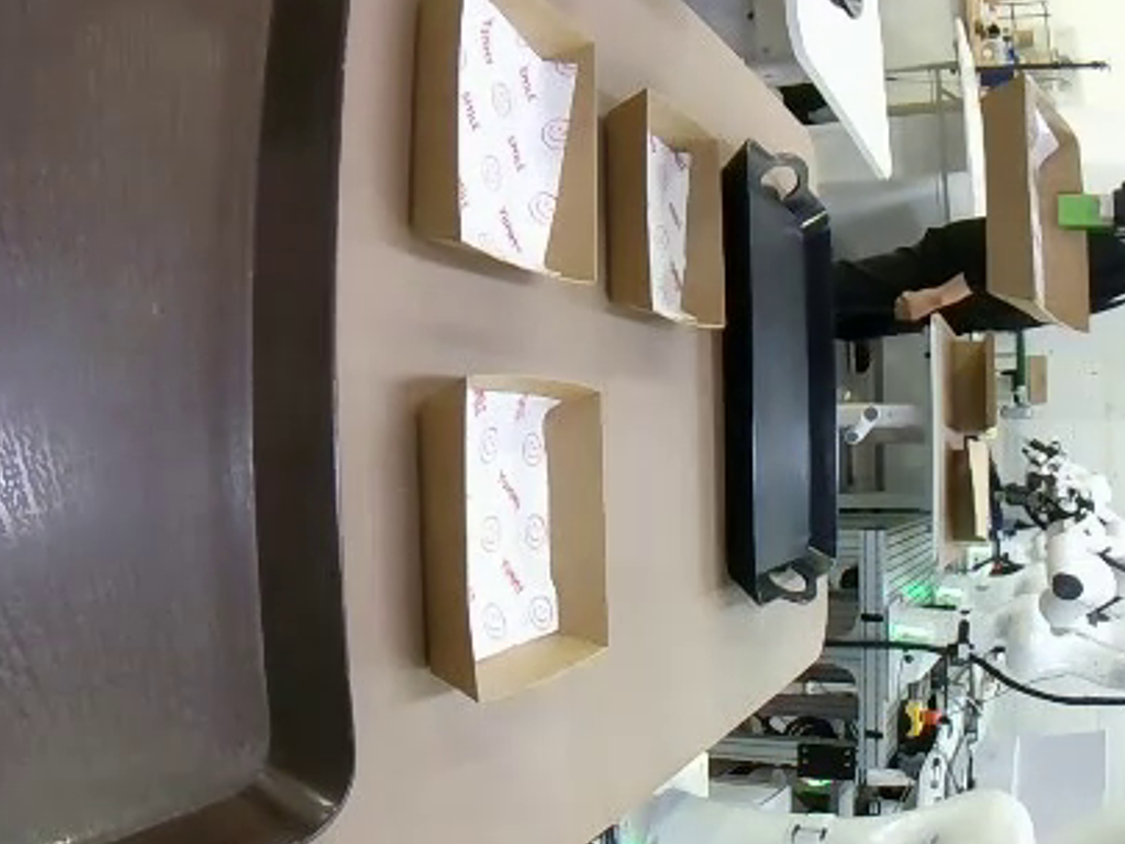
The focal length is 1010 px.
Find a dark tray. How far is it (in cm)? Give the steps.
Position in the image: (781, 434)
Edge pixels: (778, 156), (781, 598)
Apparent span = √((781 − 778)² + (598 − 156)²) = 442 px
Physical span ≈ 41.6 cm
Distance from the camera = focal length × physical span / apparent span = 1010 × 41.6 / 442 = 95.1 cm
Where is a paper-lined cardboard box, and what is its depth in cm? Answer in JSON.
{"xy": [656, 259], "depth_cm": 64.7}
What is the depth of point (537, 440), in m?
0.527
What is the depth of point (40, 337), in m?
0.245
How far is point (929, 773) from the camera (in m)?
2.589
